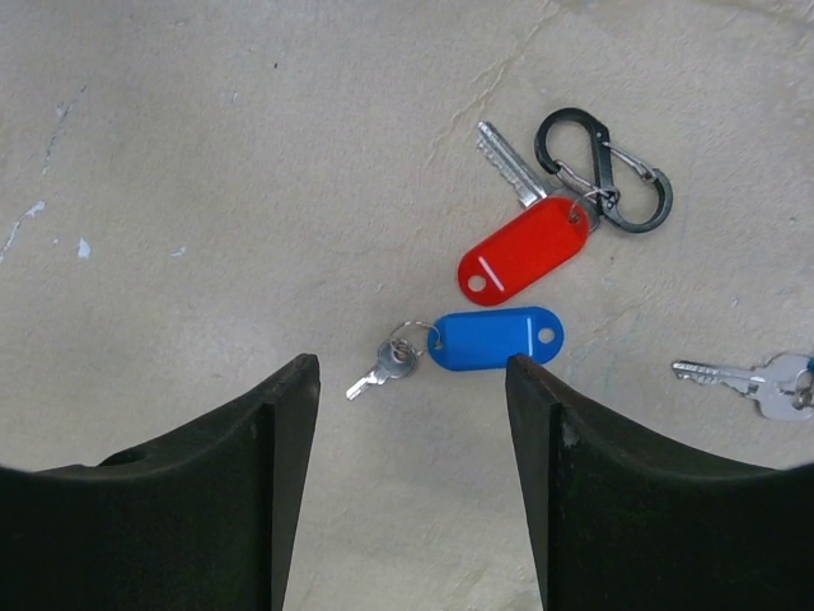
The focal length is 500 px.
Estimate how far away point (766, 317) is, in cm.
17.5
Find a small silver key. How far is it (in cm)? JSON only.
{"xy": [781, 388], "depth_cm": 18.0}
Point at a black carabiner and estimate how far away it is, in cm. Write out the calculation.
Position in the image: (603, 190)
Edge pixels: (584, 195), (620, 150)
Size in the image = √((620 - 584)² + (195 - 150)²) = 58 px
True size ≈ 1.8 cm
Distance from the camera = focal length · true size / size in the image = 500 · 1.8 / 58 = 15.5 cm
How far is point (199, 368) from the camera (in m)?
0.193
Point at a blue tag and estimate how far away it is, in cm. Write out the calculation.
Position in the image: (478, 340)
Edge pixels: (427, 344), (564, 333)
Size in the image = √((564 - 427)² + (344 - 333)²) = 137 px
True size ≈ 5.0 cm
Distance from the camera = focal length · true size / size in the image = 500 · 5.0 / 137 = 18.2 cm
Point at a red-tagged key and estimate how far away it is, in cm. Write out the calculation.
Position in the image: (550, 232)
Edge pixels: (463, 290), (583, 210)
Size in the image = √((583 - 463)² + (290 - 210)²) = 144 px
True size ≈ 4.9 cm
Distance from the camera = focal length · true size / size in the image = 500 · 4.9 / 144 = 17.0 cm
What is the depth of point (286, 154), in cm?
17.3
